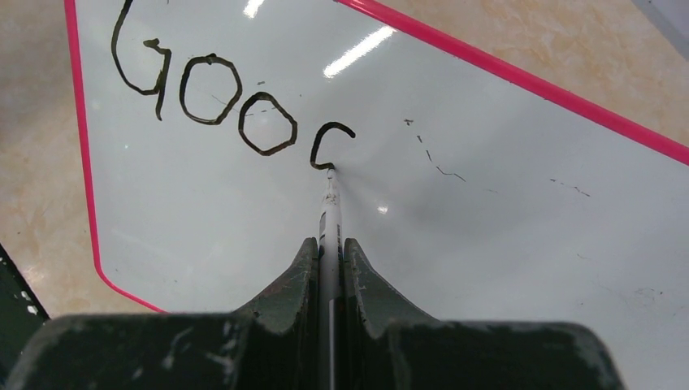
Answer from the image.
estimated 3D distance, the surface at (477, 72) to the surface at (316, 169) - 93 mm
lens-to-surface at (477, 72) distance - 154 mm
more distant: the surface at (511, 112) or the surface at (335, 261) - the surface at (511, 112)
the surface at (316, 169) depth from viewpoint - 193 mm
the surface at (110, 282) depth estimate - 316 mm
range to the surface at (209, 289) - 285 mm
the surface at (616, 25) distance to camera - 383 mm
